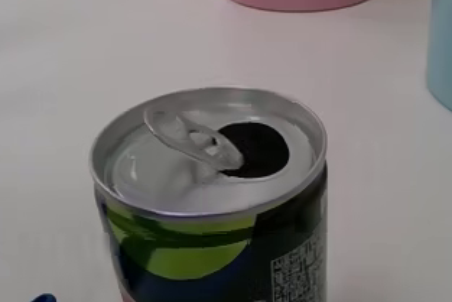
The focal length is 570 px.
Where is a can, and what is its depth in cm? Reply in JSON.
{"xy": [217, 234], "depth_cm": 10.8}
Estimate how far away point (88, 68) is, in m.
0.420
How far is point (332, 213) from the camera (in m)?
0.266
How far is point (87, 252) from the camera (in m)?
0.250
